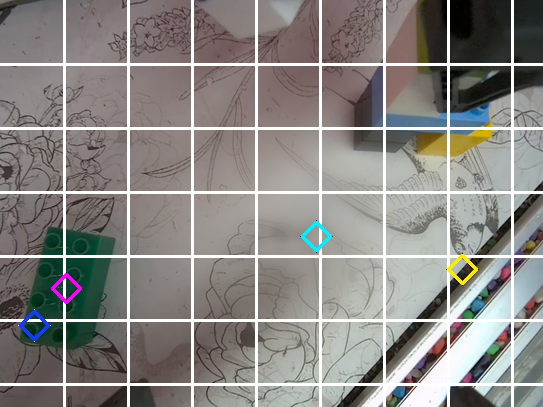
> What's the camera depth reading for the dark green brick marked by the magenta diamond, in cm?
19 centimeters
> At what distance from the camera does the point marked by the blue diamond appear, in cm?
19 centimeters
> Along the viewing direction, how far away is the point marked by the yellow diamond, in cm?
21 centimeters
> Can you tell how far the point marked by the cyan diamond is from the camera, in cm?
22 centimeters
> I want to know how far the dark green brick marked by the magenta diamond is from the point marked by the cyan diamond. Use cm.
15 centimeters
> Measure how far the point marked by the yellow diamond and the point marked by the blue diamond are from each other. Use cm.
27 centimeters
